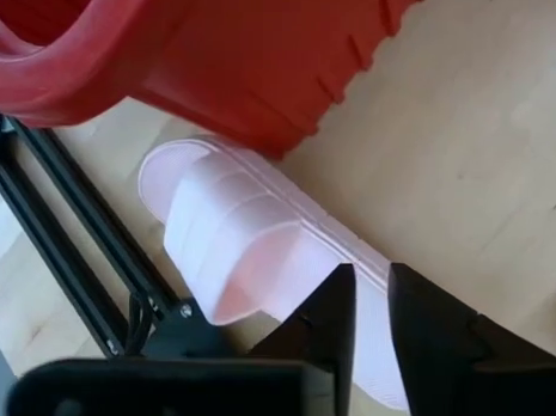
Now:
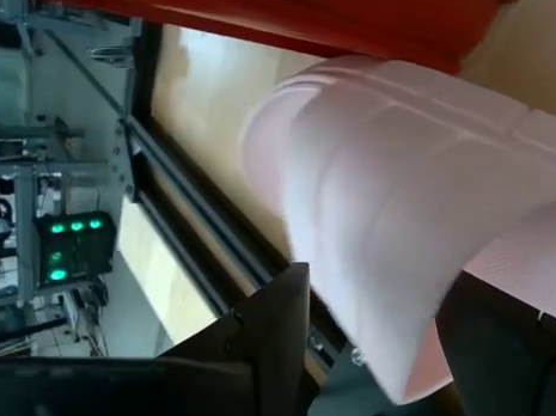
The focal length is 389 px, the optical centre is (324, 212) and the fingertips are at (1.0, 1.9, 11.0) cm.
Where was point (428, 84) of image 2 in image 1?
[260, 166]
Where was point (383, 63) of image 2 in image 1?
[241, 149]
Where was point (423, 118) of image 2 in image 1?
[254, 184]
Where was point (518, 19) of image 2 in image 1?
[311, 145]
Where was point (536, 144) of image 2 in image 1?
[292, 205]
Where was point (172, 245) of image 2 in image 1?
[27, 222]
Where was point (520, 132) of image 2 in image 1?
[291, 197]
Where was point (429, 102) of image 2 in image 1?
[258, 178]
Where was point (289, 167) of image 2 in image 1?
[182, 188]
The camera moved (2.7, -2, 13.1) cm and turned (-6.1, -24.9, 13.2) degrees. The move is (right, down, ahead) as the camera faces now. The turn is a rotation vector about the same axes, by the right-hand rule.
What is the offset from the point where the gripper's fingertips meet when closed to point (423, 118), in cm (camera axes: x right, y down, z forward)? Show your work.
In image 1: (254, 184)
Lens distortion: small
With the camera's turn undone = (254, 184) rotated by (6.1, 24.9, -13.2) degrees = (415, 138)
Parallax in y = 138 - 118 = 20 px
Pixels from centre = 138 - 212 = -74 px
Depth = (focal length × move down - pixels from centre × move ahead) / parallax = (389 × (-2) - (-74) × 13.1) / 20 = (-778 - (-969.4)) / 20 = 191.4 / 20 = 9.6 cm
Right of the camera = (x - centre x) × depth / focal length = (423 - 324) × 9.6 / 389 = 2.4 cm
Down from the camera = (y - centre y) × depth / focal length = (118 - 212) × 9.6 / 389 = -2.3 cm
Offset = (right, down, depth) - fingertips = (2.4, -2.3, 9.6) - (1.0, 1.9, 11.0) = (1.4, -4.2, -1.4) cm
Is that point where the fingertips would close? no
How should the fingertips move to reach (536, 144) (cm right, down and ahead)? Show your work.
In image 1: (292, 205)
Lens distortion: small
With the camera's turn undone = (292, 205) rotated by (6.1, 24.9, -13.2) degrees = (460, 149)
Parallax in x = 460 - 536 = -76 px
Pixels from centre = 460 - 324 = 136 px
Depth = (focal length × move right - pixels from centre × move ahead) / parallax = (389 × 2.7 - 136 × 13.1) / (-76) = (1050.3 - 1781.6) / (-76) = -731.3 / (-76) = 9.6 cm
Right of the camera = (x - centre x) × depth / focal length = (536 - 324) × 9.6 / 389 = 5.2 cm
Down from the camera = (y - centre y) × depth / focal length = (144 - 212) × 9.6 / 389 = -1.7 cm
Offset = (right, down, depth) - fingertips = (5.2, -1.7, 9.6) - (1.0, 1.9, 11.0) = (4.2, -3.6, -1.4) cm
Is that point where the fingertips would close? no
